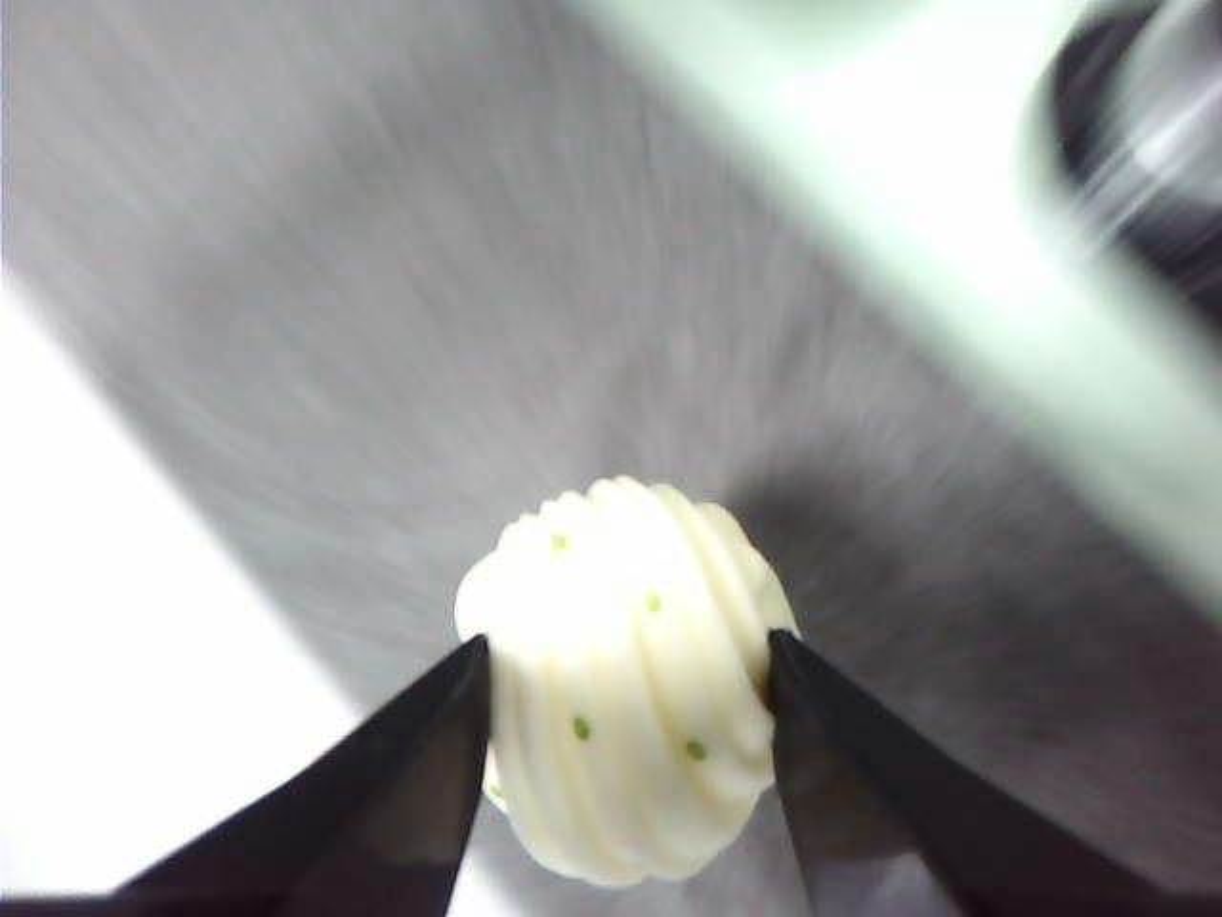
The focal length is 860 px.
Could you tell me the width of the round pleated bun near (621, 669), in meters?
It's about 0.037 meters across.

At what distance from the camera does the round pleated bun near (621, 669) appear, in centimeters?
Estimated at 11.0 centimeters.

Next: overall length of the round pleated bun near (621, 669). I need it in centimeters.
5.6 centimeters or so.

